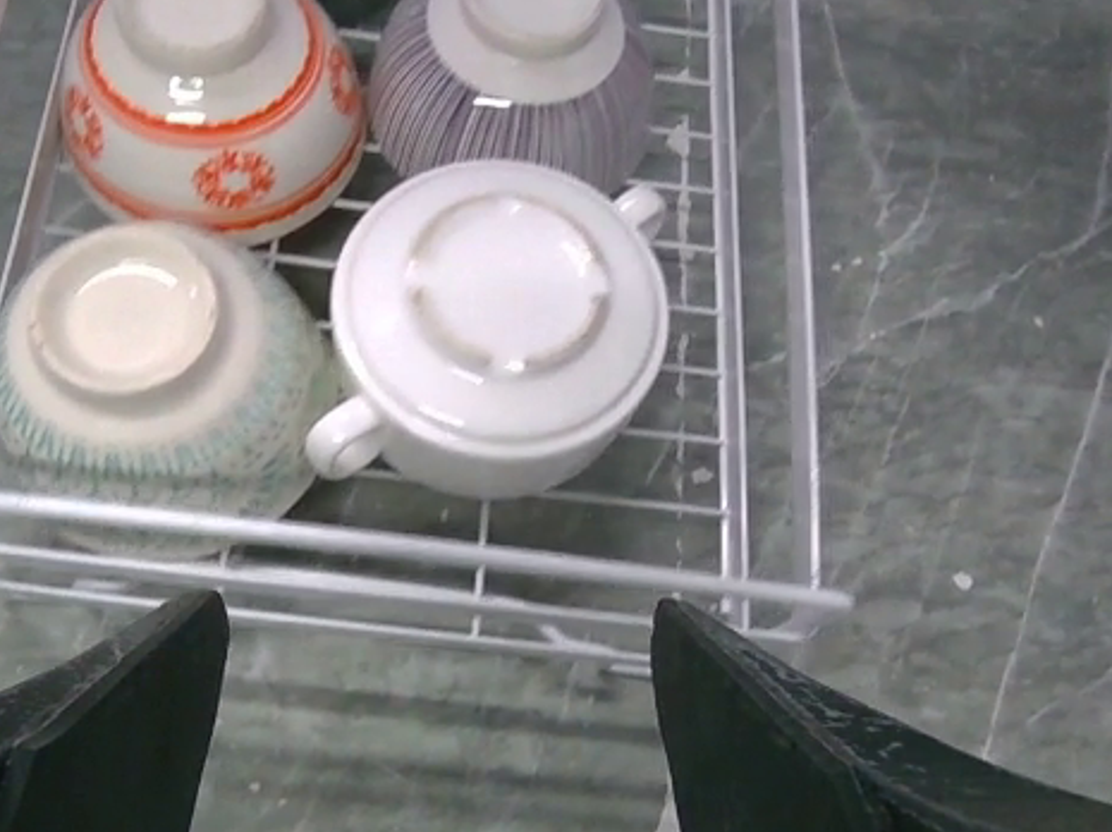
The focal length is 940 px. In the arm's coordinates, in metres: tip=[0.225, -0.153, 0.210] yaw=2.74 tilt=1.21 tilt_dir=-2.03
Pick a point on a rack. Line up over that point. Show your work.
Rack: at (386, 543)
Where the gripper would land: (385, 737)
Offset right in the image ≈ -0.005 m
Offset up in the image ≈ 0.046 m
Image right, in the arm's axes = (cos(yaw), sin(yaw)) = (cos(2.74), sin(2.74)) = (-0.920, 0.391)
Image up, in the arm's axes = (-sin(yaw), cos(yaw)) = (-0.391, -0.920)
Move = offset right × image right + offset up × image up = -0.005 × (-0.920, 0.391) + 0.046 × (-0.391, -0.920) = (-0.013, -0.044) m
Goal = tip + move = (0.225, -0.153) + (-0.013, -0.044) = (0.212, -0.197) m
Distance to move = √((-0.013)² + (-0.044)²) = 0.046 m
Lined up before the move (within 0.02 m)? 0.046 ≥ 0.02, so no
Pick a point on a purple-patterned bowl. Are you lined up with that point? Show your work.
Purple-patterned bowl: at (512, 56)
Where the gripper would land: (385, 737)
Offset right in the image ≈ 0.032 m
Offset up in the image ≈ 0.214 m
Image right, in the arm's axes = (cos(yaw), sin(yaw)) = (cos(2.74), sin(2.74)) = (-0.920, 0.391)
Image up, in the arm's axes = (-sin(yaw), cos(yaw)) = (-0.391, -0.920)
Move = offset right × image right + offset up × image up = 0.032 × (-0.920, 0.391) + 0.214 × (-0.391, -0.920) = (-0.113, -0.184) m
Goal = tip + move = (0.225, -0.153) + (-0.113, -0.184) = (0.112, -0.337) m
Distance to move = √((-0.113)² + (-0.184)²) = 0.216 m
Lined up (within 0.02 m)? 0.216 ≥ 0.02, so no
